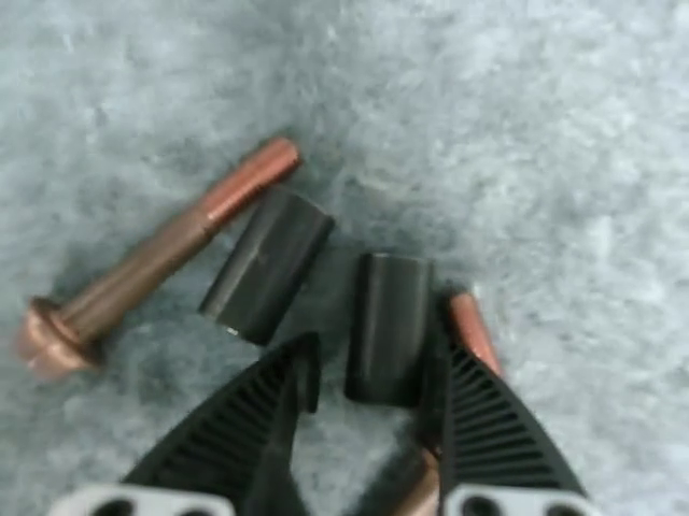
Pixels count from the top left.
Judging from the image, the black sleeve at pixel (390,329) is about 3 centimeters long.
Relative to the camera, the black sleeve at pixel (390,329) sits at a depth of 11 centimeters.
